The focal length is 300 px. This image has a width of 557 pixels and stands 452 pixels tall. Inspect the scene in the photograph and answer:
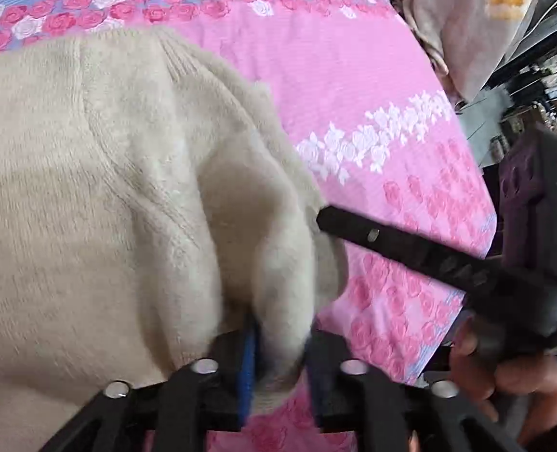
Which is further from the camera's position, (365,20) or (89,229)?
(365,20)

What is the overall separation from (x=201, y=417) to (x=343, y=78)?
38.7 cm

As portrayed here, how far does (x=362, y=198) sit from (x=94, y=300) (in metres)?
0.262

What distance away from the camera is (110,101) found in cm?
13.4

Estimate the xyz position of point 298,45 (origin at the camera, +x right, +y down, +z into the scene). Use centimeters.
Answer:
(2.3, -22.1, 31.9)

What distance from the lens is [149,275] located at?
12.9 cm

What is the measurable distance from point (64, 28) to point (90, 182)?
0.199 meters

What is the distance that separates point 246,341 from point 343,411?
0.038 meters

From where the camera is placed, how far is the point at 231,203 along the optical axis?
0.141m

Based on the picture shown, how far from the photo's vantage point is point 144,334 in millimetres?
135

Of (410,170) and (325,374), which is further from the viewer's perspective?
(410,170)

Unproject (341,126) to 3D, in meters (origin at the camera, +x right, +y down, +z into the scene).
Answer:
(0.071, -0.112, 0.318)

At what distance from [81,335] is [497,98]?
4860 mm

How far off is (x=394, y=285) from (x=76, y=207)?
30.1cm

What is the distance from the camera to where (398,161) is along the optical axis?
0.364m

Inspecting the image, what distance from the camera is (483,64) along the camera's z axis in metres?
0.559

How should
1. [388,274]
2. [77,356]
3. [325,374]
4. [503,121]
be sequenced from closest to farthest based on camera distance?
[325,374]
[77,356]
[388,274]
[503,121]

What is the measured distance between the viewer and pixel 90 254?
5.10 inches

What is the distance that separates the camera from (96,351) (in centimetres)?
12.8

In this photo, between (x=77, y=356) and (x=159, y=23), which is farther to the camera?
(x=159, y=23)

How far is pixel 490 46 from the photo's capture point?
1.671ft

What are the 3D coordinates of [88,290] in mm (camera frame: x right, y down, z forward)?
(-98, 32, 128)

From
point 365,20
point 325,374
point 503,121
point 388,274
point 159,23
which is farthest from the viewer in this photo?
point 503,121
